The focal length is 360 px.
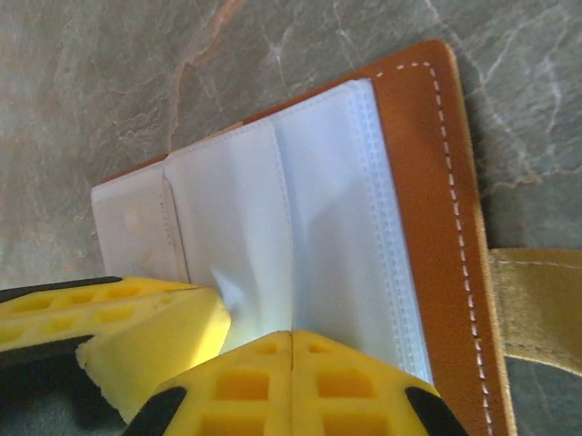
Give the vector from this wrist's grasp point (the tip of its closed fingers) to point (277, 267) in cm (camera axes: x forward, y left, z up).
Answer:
(0.3, 0.5, 2.1)

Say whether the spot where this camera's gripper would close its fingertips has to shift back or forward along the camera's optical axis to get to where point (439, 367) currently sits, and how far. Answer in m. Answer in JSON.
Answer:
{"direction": "back", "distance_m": 0.018}

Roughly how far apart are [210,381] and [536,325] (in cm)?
6.1

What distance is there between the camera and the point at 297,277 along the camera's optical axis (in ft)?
0.305

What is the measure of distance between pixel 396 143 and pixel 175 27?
9.7cm

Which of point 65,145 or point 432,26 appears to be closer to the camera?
point 432,26

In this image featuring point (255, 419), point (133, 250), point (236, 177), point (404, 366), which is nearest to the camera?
point (255, 419)

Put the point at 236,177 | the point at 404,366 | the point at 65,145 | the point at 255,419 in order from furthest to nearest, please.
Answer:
the point at 65,145 > the point at 236,177 > the point at 404,366 > the point at 255,419

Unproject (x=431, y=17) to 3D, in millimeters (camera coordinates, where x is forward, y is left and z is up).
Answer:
(72, -28, 40)

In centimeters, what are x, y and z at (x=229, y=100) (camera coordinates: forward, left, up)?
(11.2, 2.1, 3.6)

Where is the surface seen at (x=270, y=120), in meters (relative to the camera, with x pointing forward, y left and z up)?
(0.091, 0.006, 0.024)

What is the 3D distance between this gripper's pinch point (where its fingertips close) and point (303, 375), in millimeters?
26

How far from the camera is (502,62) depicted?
65 millimetres

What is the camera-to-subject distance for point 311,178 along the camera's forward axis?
0.086m

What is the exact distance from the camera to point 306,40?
91 mm

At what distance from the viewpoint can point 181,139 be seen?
5.15 inches

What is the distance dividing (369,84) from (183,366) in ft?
0.273

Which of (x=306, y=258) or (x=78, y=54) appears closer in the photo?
(x=306, y=258)

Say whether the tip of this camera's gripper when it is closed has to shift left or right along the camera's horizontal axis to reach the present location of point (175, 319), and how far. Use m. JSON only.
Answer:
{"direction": "left", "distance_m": 0.032}

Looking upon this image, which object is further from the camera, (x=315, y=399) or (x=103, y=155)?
(x=103, y=155)

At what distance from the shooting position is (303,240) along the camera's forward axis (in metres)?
0.090

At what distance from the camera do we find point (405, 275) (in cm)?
7.6

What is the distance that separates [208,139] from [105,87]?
91 mm

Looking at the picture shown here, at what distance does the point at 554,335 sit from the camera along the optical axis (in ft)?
0.209

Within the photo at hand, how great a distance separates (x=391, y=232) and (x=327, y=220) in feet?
0.051

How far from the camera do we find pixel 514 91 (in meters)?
0.065
